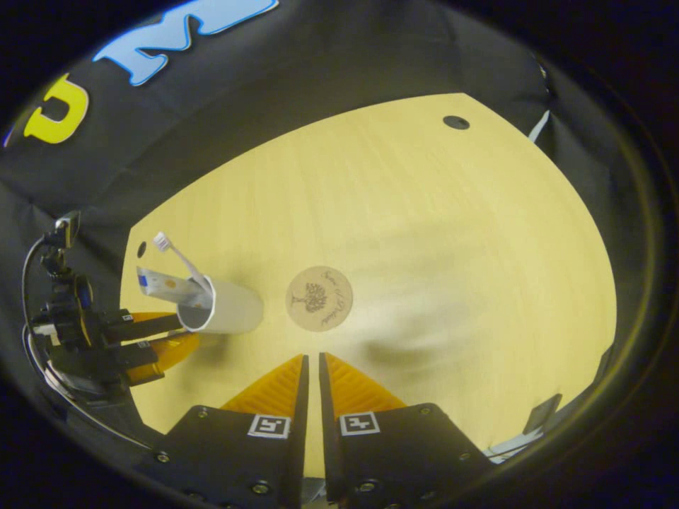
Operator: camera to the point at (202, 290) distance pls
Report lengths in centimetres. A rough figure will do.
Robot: roughly 23 centimetres
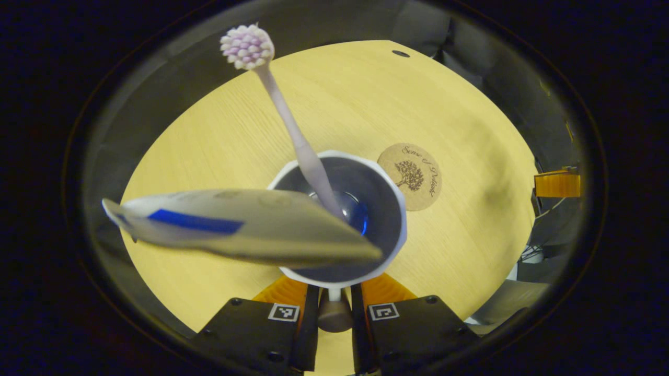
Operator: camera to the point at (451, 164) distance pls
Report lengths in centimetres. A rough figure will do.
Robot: roughly 20 centimetres
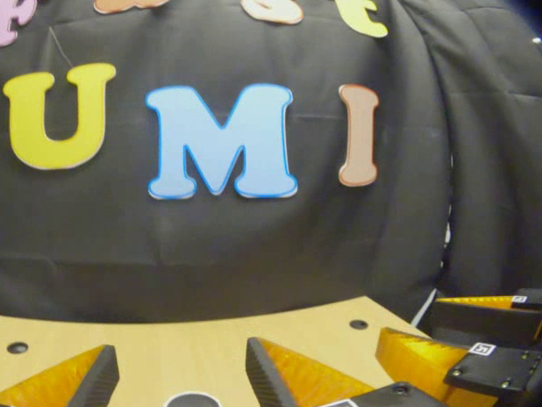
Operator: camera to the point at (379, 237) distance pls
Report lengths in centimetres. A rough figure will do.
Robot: roughly 94 centimetres
